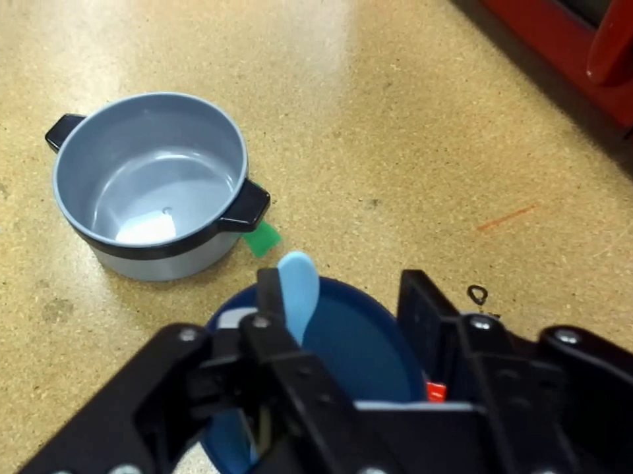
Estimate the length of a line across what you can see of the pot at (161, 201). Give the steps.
Actual size ≈ 13.2 cm
Opposite edges: (118, 100), (196, 272)
Apparent size = √((196 − 118)² + (272 − 100)²) = 189 px
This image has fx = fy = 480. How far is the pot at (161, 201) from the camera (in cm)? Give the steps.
Depth = focal length × actual size / apparent size = 480 × 13.2 / 189 = 33.5 cm
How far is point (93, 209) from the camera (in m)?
0.35
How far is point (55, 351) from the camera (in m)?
0.30
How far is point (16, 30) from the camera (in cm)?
47.2
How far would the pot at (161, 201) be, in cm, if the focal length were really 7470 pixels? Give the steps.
Depth = focal length × actual size / apparent size = 7470 × 13.2 / 189 = 521.7 cm
